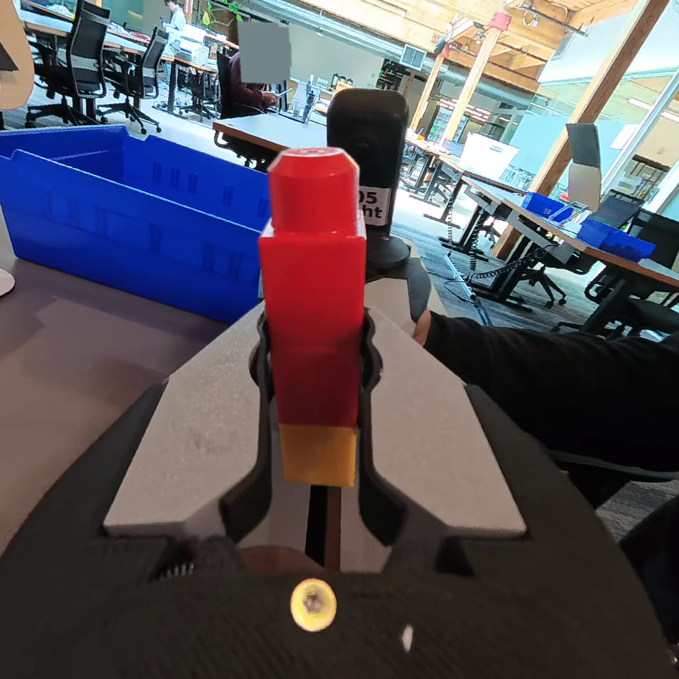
**Question:** camera to the spot at pixel [424, 224] distance pls
Report lengths in cm. Round it. Return JSON.
**Answer:** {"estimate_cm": 480}

**Question:** is the blue bin at [122, 205] closer than 19cm to the camera
Return JSON.
**Answer:** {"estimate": false}

**Question:** please estimate depth for the spot at pixel [110, 152]
Report lengths in cm. Round it. Return JSON.
**Answer:** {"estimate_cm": 43}

**Question:** Any idea how far the blue bin at [122, 205] is from the spot at pixel [41, 490] in cm? Round it. Return JSON.
**Answer:** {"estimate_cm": 22}

**Question:** Quick one: depth of the spot at pixel [521, 302] in cm? Round it. Return JSON.
**Answer:** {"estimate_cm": 331}

**Question:** What's the camera-distance offset of the spot at pixel [41, 490] beyond the spot at pixel [11, 545] in cm? Round it. Return JSON.
**Answer:** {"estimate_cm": 13}

